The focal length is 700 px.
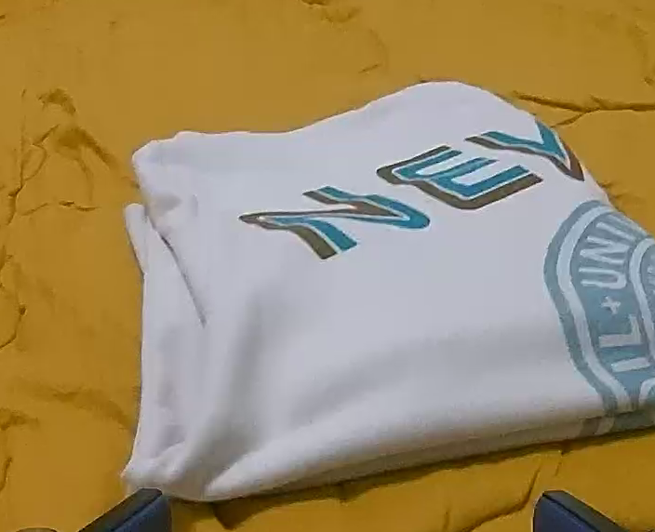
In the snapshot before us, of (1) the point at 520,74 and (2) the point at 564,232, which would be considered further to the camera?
(1) the point at 520,74

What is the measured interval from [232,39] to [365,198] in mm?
442

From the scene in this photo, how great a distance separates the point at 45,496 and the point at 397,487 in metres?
0.129

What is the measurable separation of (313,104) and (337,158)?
169 millimetres

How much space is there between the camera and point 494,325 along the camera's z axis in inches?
9.46

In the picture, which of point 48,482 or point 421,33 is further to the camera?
point 421,33

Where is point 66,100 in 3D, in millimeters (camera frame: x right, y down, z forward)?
(-239, -155, 595)

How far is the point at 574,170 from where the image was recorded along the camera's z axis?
34.1cm

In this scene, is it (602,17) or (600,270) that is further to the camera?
(602,17)

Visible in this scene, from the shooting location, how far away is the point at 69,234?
39.2 cm

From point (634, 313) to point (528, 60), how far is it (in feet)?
1.300

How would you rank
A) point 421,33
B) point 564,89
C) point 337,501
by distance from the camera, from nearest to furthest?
point 337,501 < point 564,89 < point 421,33

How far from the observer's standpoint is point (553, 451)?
0.223 meters

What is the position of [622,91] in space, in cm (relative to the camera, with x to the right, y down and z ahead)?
(23.7, -14.6, 51.7)

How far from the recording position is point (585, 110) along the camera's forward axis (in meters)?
0.496

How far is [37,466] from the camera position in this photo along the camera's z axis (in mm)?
243

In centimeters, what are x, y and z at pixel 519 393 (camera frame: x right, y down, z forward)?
(6.5, 4.2, 22.4)

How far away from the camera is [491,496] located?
210 mm

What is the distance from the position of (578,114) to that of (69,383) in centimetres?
39.8

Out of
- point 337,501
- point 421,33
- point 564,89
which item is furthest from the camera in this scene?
point 421,33

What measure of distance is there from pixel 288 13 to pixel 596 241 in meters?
0.588

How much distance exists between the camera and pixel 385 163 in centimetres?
36.8

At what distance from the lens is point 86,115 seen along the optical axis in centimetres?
55.3
